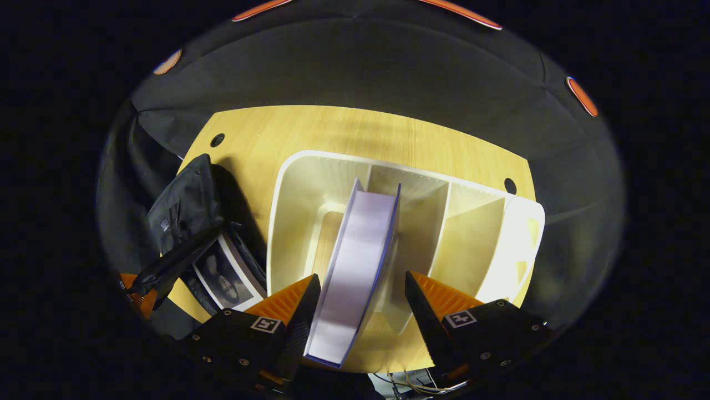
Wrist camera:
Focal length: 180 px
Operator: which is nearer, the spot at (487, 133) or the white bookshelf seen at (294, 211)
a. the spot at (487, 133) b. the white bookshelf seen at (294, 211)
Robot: b. the white bookshelf seen at (294, 211)
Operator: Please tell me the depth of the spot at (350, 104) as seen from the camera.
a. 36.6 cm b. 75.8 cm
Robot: a. 36.6 cm
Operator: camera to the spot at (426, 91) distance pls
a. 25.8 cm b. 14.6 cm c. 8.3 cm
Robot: a. 25.8 cm
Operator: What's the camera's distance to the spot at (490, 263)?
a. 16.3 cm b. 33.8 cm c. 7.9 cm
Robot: a. 16.3 cm
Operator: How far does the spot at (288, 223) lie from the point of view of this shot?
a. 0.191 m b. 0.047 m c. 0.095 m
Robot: a. 0.191 m
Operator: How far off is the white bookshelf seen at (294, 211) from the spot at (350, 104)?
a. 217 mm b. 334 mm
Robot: b. 334 mm
